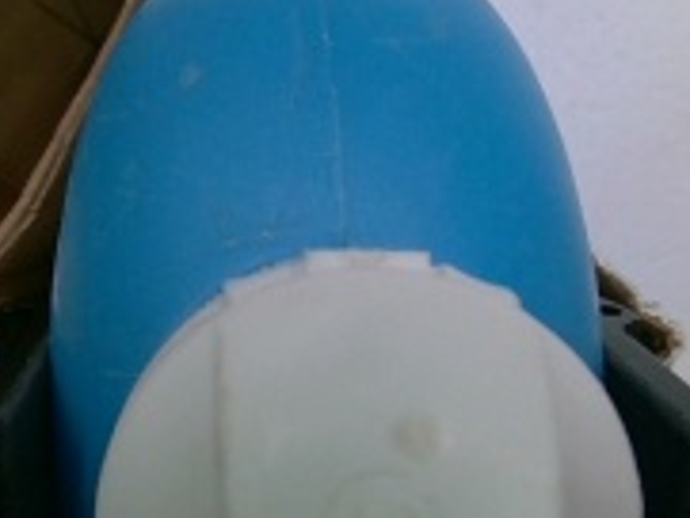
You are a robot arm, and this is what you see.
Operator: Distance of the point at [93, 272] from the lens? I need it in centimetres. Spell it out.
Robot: eight centimetres
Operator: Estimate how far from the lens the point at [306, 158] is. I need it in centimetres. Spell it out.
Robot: eight centimetres
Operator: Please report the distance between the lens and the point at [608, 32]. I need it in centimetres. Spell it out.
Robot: thirty-six centimetres
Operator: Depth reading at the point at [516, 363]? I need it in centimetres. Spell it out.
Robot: six centimetres
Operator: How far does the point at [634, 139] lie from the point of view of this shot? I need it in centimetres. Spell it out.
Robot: thirty-six centimetres
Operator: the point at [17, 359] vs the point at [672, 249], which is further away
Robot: the point at [672, 249]
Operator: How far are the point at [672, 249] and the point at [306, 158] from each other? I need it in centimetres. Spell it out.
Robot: thirty-two centimetres
